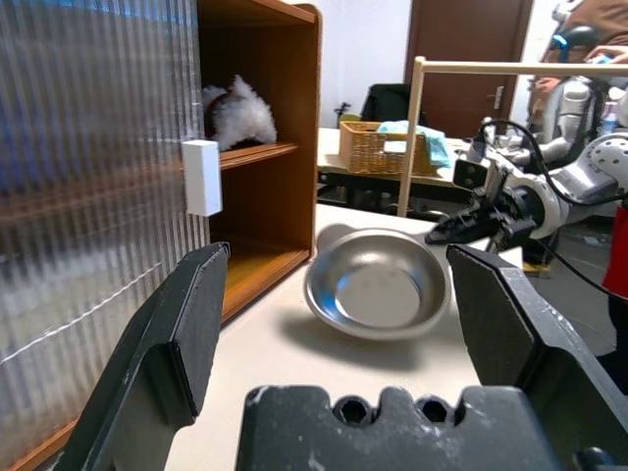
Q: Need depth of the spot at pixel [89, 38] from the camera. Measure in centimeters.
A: 23.0 cm
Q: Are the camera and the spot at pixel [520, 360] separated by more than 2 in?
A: Yes
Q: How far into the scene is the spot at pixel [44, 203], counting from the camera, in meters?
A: 0.223 m
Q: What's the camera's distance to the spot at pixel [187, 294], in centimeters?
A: 7.7 cm
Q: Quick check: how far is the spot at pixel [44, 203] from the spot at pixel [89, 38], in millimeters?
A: 103 mm
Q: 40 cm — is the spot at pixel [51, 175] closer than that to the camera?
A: Yes
